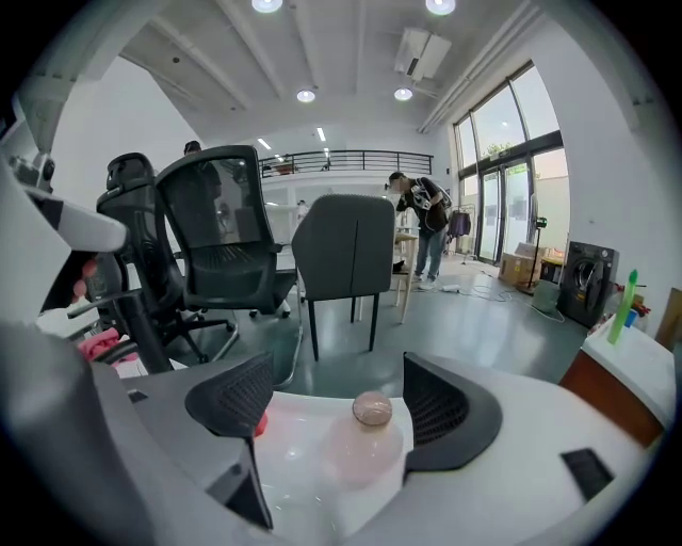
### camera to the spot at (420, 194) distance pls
1529 millimetres.

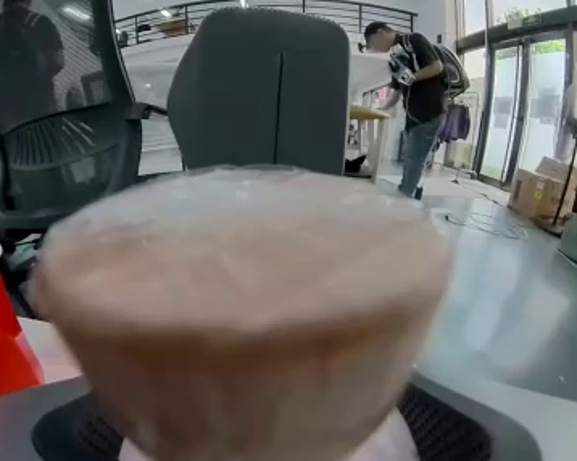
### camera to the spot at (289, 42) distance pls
405 millimetres.

